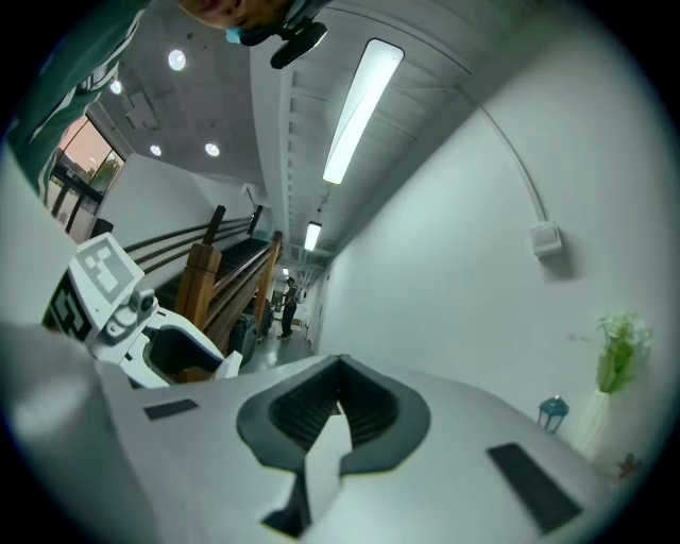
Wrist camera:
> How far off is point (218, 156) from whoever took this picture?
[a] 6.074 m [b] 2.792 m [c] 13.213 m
[b]
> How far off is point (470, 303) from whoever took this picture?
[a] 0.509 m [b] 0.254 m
[a]
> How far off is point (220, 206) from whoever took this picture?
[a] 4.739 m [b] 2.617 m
[b]
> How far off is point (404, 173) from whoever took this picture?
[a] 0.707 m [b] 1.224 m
[b]
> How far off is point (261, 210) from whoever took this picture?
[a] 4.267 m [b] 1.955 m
[a]
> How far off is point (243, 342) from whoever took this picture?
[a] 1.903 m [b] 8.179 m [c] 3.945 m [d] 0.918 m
[a]
